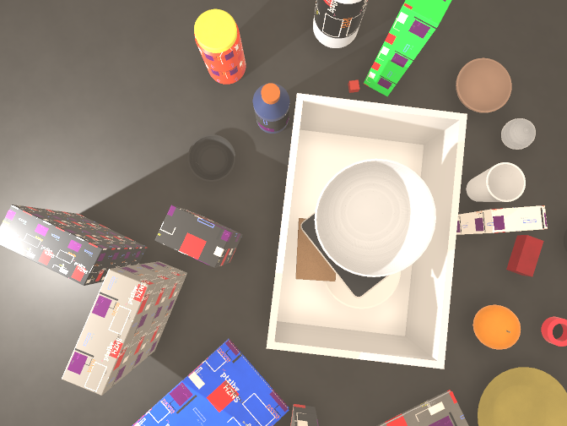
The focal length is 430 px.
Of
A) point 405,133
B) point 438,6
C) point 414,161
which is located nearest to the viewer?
point 438,6

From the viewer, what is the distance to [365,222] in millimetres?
685

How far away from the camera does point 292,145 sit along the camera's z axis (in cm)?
64.6

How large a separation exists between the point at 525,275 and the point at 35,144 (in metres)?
0.939

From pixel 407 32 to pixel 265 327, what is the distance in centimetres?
54.2

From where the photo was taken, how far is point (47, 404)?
78.5cm

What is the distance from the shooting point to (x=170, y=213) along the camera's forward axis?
63.3cm

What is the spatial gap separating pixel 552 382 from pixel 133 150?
0.876 meters

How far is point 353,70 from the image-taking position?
0.828 meters

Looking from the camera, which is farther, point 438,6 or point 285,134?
point 285,134

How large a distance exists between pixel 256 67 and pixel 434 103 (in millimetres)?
347

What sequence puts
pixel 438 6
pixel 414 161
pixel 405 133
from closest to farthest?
pixel 438 6 → pixel 405 133 → pixel 414 161

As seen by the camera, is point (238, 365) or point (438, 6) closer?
point (438, 6)

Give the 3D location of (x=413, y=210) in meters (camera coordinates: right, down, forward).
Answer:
(0.199, -0.003, 0.661)

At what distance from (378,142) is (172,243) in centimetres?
42.7

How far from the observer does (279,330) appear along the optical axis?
708 millimetres

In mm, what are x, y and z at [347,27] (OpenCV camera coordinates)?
(111, -323, 753)

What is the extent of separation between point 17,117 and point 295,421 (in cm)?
74.4

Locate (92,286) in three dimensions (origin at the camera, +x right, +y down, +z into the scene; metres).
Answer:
(-0.351, 0.136, 0.800)

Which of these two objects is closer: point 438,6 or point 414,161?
point 438,6

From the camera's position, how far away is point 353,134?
2.646 ft

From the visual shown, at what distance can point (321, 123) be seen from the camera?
0.761 m

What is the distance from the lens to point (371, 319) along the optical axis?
79.3cm
